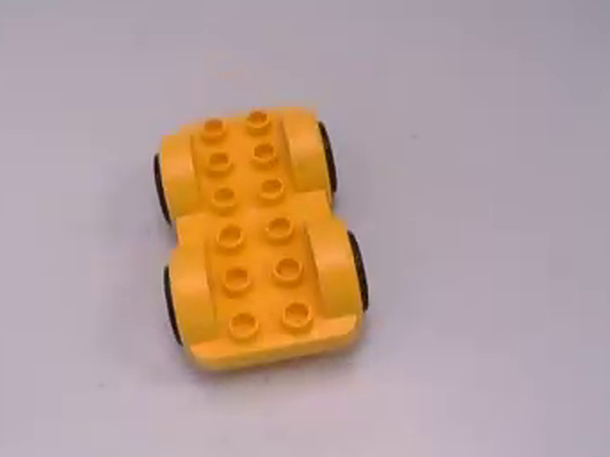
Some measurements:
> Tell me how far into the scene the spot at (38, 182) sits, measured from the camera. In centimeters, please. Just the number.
27.4
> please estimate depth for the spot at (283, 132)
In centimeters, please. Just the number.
25.0
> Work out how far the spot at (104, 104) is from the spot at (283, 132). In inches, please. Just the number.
3.7
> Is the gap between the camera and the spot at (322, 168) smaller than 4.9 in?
No
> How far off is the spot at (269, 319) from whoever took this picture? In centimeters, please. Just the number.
21.4
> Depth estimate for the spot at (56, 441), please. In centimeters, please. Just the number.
21.5
